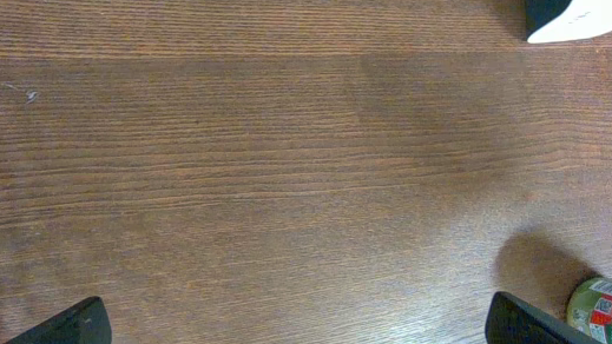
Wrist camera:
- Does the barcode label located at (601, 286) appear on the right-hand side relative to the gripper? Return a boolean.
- True
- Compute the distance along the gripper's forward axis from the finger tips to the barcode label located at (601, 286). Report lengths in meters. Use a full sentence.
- The forward offset of the barcode label located at (601, 286) from the gripper's fingertips along the gripper's pointing direction is 0.186 m.
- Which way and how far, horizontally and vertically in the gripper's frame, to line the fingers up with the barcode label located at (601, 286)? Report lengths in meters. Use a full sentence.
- In the gripper's frame, pointing the fingers straight at the barcode label located at (601, 286) calls for a shift of 0.263 m to the right and 0.155 m down.
